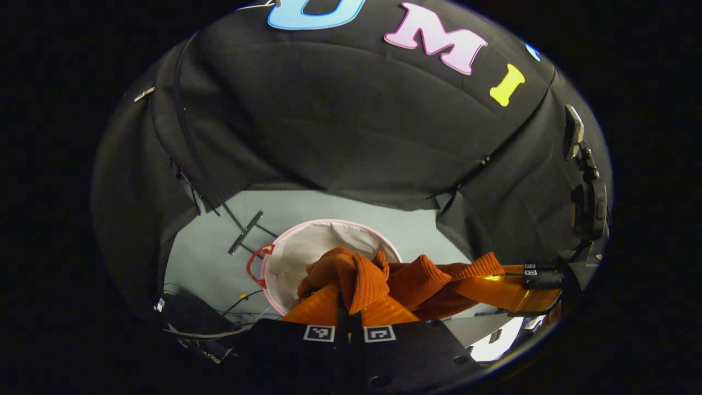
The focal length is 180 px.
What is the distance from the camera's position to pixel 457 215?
119.4 centimetres

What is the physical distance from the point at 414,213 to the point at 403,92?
947 mm

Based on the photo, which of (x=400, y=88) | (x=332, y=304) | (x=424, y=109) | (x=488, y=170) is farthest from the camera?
(x=488, y=170)

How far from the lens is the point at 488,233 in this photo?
3.285ft

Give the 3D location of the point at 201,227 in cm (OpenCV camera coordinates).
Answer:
(-94.5, 19.5, 80.2)

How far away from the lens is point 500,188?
2.778ft

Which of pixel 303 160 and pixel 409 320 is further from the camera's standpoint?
pixel 303 160

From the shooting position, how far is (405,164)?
2.666ft

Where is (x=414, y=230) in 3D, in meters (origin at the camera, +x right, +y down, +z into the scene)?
(0.439, 0.235, 1.127)

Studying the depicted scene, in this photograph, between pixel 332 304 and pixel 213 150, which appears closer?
pixel 332 304

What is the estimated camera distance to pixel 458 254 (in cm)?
113.6

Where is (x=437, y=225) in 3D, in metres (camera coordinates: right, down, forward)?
(0.673, 0.217, 1.222)

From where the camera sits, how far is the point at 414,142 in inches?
27.12

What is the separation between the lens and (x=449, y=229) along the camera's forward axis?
1233 mm

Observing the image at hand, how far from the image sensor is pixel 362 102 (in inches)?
20.69

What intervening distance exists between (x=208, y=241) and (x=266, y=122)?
0.847 m

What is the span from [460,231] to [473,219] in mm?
162

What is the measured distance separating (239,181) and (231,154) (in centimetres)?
20.0

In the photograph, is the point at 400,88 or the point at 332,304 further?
the point at 400,88

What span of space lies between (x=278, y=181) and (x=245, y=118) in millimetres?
446

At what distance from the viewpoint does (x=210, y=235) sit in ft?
2.631

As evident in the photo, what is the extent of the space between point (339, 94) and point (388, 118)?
0.212 meters

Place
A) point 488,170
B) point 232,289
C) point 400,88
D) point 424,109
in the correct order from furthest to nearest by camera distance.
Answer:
point 488,170, point 232,289, point 424,109, point 400,88
